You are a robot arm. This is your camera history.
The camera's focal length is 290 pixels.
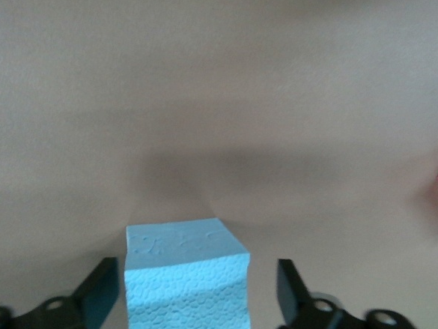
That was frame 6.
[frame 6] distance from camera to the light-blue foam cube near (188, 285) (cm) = 12.8
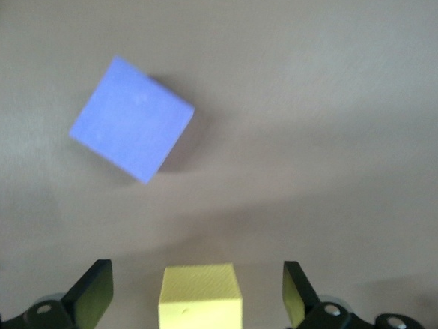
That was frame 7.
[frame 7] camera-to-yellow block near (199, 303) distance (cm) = 21.0
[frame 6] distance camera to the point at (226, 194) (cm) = 19.2
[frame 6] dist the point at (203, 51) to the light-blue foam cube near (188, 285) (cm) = 13.2
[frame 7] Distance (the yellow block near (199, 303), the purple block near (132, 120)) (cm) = 13.8
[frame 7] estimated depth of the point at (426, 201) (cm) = 27.8
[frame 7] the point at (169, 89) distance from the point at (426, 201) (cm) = 26.3
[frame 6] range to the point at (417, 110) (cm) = 23.2
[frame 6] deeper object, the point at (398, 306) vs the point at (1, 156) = point at (398, 306)
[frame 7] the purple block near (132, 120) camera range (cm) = 18.8
